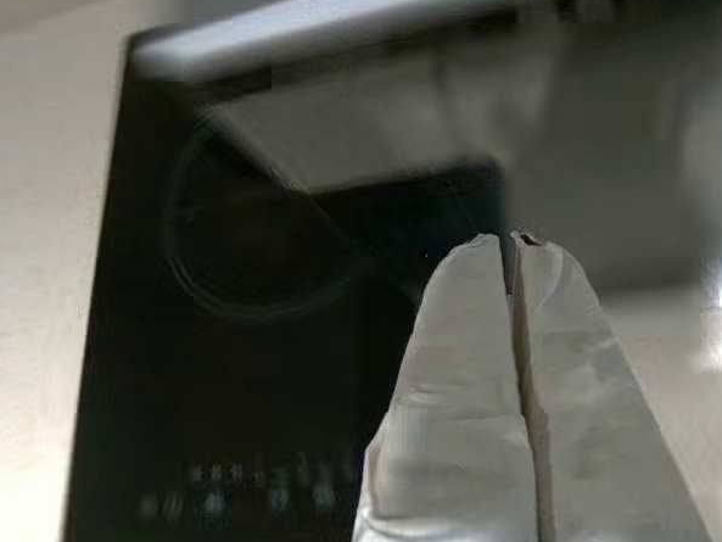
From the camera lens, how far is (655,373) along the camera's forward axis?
38.8cm

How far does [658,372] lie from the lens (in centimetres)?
38.7

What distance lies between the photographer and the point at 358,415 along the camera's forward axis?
18.01 inches

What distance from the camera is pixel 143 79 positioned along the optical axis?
66.0 cm
